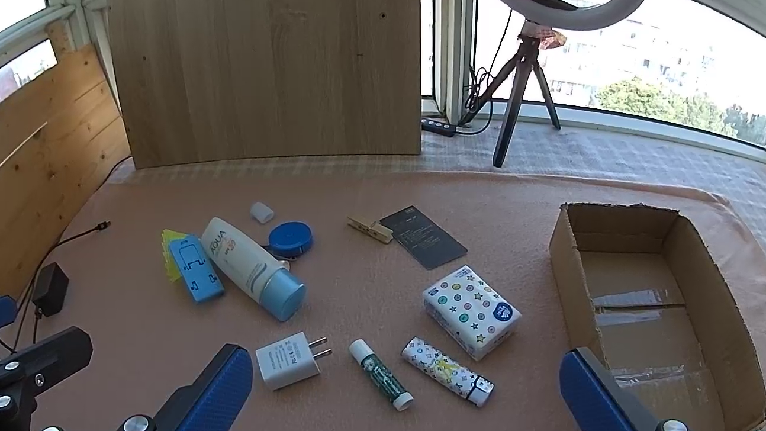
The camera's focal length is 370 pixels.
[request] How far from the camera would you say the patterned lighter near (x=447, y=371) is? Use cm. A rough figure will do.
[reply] 28 cm.
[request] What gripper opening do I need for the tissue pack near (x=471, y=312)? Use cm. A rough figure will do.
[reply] 5 cm.
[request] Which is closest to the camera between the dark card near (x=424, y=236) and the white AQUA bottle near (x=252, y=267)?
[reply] The white AQUA bottle.
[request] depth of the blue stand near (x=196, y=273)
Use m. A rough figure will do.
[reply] 0.34 m.
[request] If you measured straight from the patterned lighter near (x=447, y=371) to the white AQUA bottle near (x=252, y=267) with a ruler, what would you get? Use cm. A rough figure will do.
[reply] 21 cm.
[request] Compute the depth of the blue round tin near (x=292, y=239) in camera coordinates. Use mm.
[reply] 393 mm.
